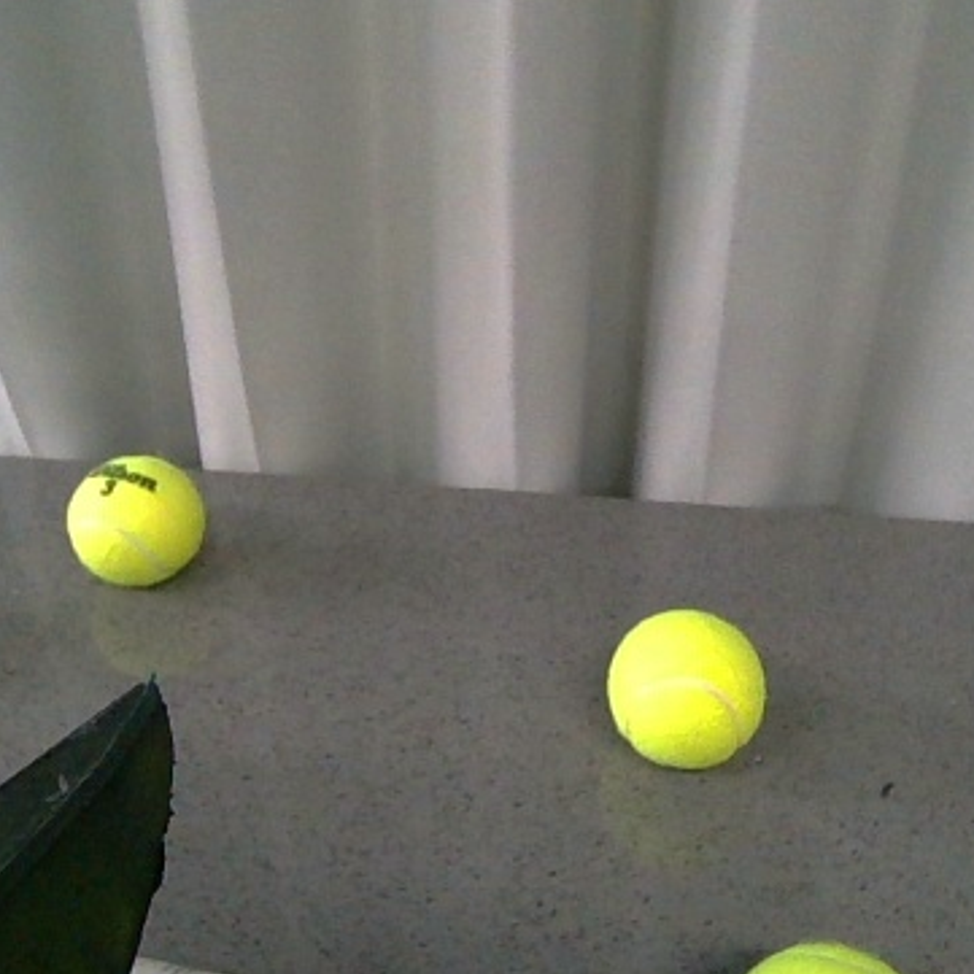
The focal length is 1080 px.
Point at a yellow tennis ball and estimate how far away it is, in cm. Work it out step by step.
Pixel: (138, 513)
Endpoints: (68, 522), (203, 522)
Size in pixels = 203 − 68 = 135 px
Actual size ≈ 6.7 cm
Distance from the camera = focal length × actual size ÷ size in pixels = 1080 × 6.7 ÷ 135 = 53.6 cm
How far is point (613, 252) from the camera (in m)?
0.61
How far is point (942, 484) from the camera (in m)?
0.66
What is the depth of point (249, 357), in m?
0.64
